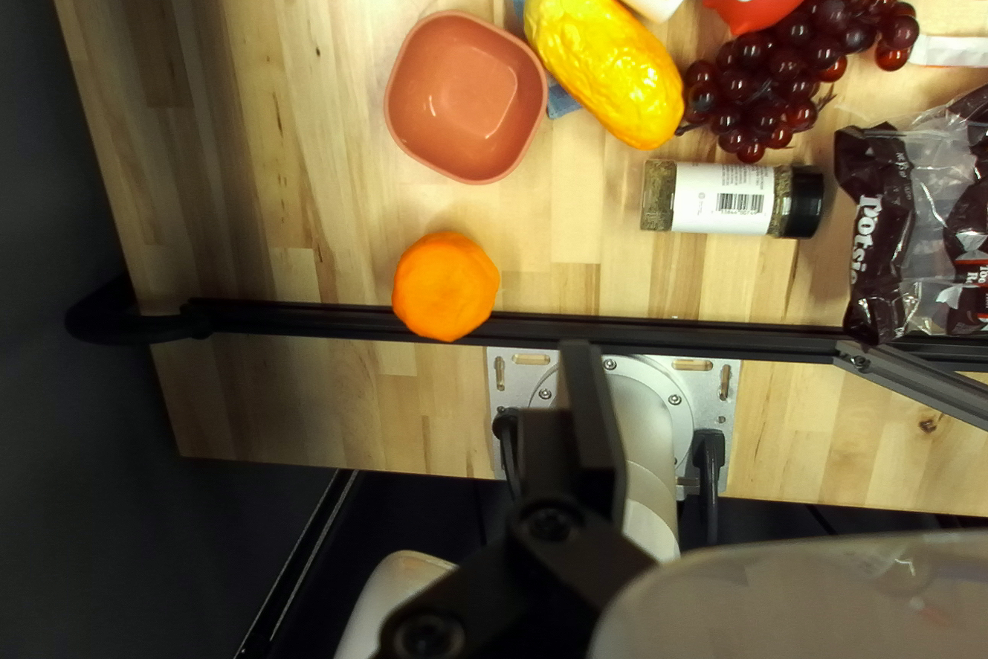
### Distance of the pink dish at <467, 96> from the lens? Reply in plain English.
In camera coordinates, the pink dish at <467, 96> has a depth of 19.7 in.

### Is the pink dish at <467, 96> small enough across to fit a 7.8 in opening?
yes

